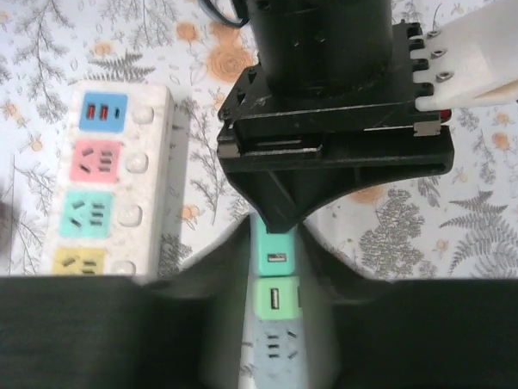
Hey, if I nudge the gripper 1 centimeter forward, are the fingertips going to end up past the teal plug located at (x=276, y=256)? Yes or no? no
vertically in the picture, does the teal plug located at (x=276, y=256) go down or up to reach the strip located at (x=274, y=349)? down
